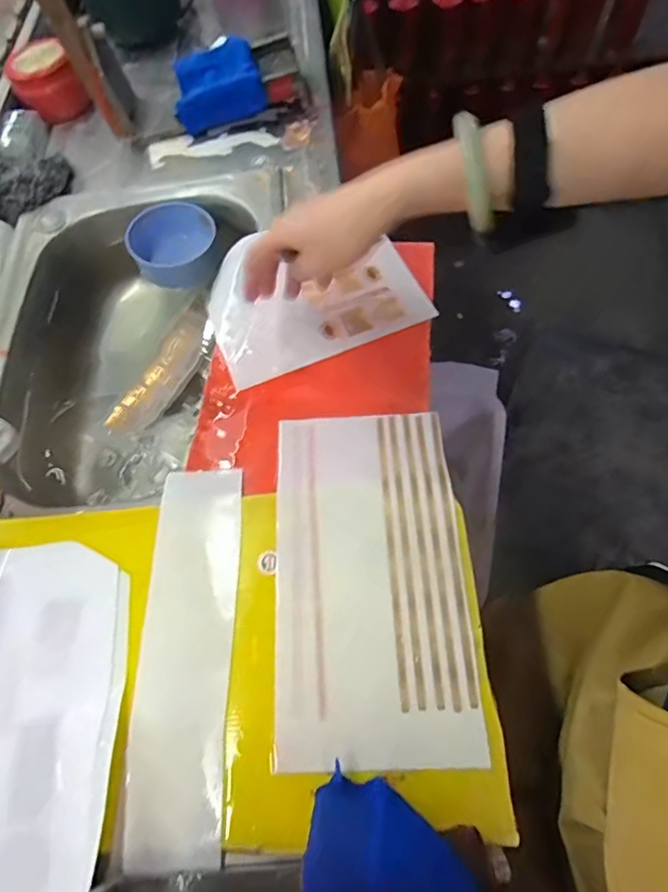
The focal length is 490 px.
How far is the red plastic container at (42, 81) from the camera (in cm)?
73.9
